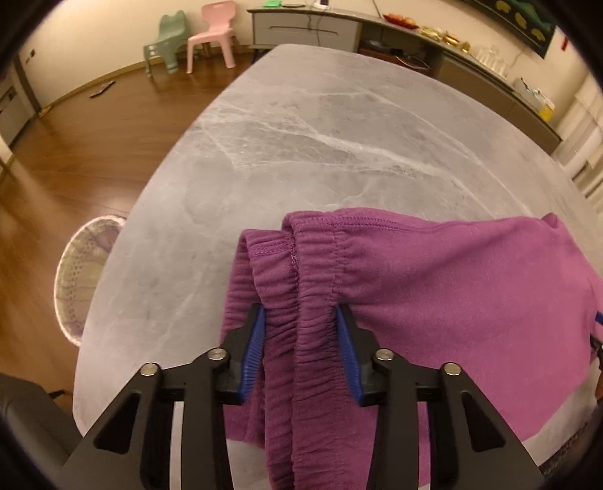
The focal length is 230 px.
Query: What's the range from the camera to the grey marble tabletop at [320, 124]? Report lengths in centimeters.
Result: Approximately 20.8 cm.
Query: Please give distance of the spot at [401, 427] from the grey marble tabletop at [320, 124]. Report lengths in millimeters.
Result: Approximately 238 mm.
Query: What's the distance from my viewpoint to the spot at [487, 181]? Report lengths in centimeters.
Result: Approximately 20.1 cm.
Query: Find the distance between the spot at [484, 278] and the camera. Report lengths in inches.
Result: Approximately 5.7 in.
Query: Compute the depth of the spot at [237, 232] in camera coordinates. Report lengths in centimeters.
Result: Approximately 15.2 cm.
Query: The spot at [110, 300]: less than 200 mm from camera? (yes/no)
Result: Yes.
